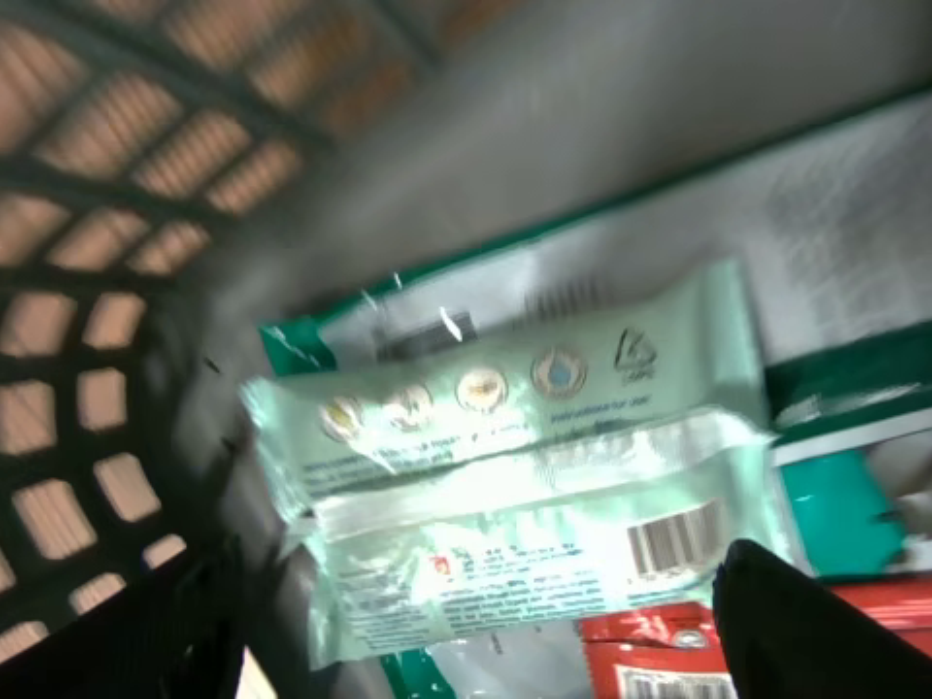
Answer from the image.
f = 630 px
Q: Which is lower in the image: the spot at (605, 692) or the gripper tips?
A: The spot at (605, 692) is lower in the image.
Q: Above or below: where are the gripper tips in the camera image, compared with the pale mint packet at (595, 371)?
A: The gripper tips appear below the pale mint packet at (595, 371) in the camera image.
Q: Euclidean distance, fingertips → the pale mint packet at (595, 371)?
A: About 63 millimeters from the pale mint packet at (595, 371).
